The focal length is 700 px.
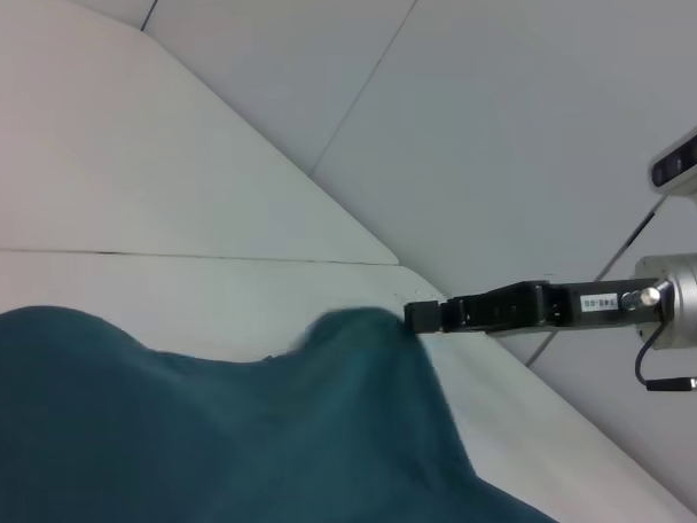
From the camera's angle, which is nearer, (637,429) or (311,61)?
(637,429)

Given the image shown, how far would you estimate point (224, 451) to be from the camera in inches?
13.07

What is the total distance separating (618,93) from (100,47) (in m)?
0.614

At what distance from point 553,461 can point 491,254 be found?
0.936ft

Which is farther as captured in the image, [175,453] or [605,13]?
[605,13]

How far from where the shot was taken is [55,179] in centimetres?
51.0

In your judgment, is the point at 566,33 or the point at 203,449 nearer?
the point at 203,449

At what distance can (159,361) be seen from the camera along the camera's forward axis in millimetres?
370

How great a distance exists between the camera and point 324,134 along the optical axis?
947 mm

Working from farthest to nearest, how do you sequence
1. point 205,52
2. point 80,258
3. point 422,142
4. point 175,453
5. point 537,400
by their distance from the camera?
point 205,52 → point 422,142 → point 537,400 → point 80,258 → point 175,453

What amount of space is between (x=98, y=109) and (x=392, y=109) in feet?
1.211

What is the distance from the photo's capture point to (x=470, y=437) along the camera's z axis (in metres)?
0.553

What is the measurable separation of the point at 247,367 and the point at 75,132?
0.317m

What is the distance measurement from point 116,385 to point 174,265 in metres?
0.193

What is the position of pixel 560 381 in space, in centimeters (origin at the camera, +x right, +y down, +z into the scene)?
(23.7, 13.5, 79.3)

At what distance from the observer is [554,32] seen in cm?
79.1

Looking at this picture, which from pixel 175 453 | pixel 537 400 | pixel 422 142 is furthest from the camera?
pixel 422 142

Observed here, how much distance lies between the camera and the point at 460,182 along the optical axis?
0.849 meters

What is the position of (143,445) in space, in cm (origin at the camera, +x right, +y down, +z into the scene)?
(-8.9, 8.0, 30.4)

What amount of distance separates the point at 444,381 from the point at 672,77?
0.402m

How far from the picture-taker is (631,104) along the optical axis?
29.62 inches

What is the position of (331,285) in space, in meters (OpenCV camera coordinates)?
(-0.016, 0.022, 0.661)

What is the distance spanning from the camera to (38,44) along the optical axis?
2.453ft
